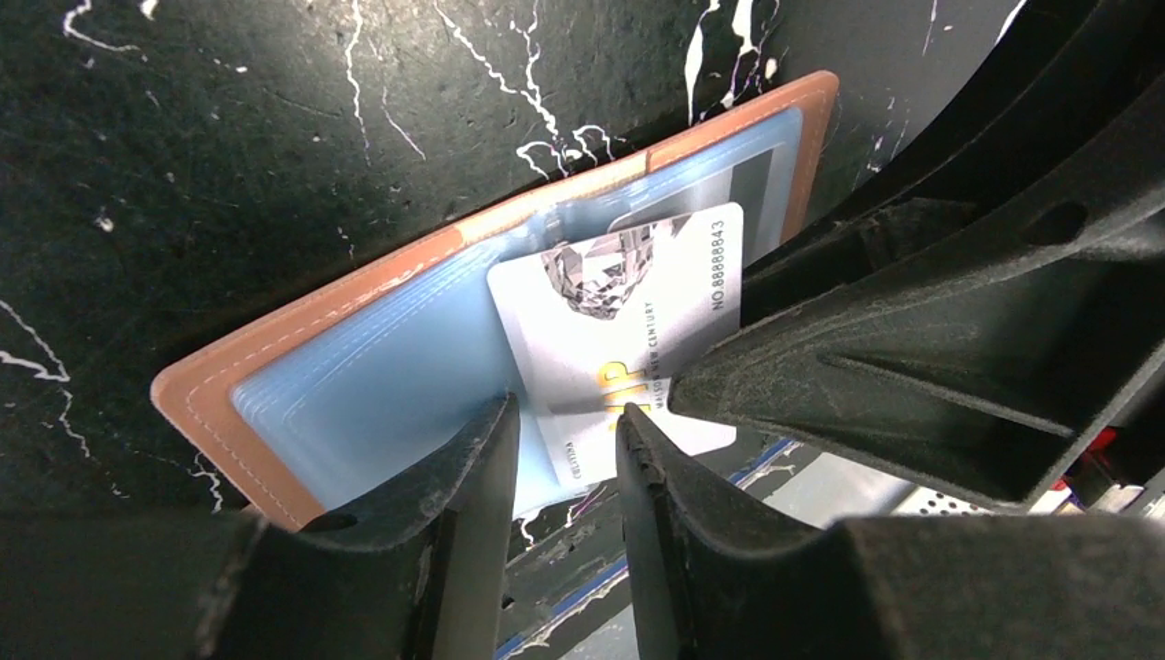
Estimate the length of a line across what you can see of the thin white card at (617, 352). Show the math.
Physical size ≈ 5.5 cm
Opposite edges: (522, 379), (738, 319)
Size in pixels = √((738 − 522)² + (379 − 319)²) = 224 px
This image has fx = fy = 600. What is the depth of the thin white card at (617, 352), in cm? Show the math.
Depth = focal length × physical size / size in pixels = 600 × 5.5 / 224 = 14.7 cm
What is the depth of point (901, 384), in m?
0.123
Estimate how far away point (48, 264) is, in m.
0.079
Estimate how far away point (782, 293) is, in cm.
14.7
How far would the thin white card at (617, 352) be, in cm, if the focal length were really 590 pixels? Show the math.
Depth = focal length × physical size / size in pixels = 590 × 5.5 / 224 = 14.5 cm
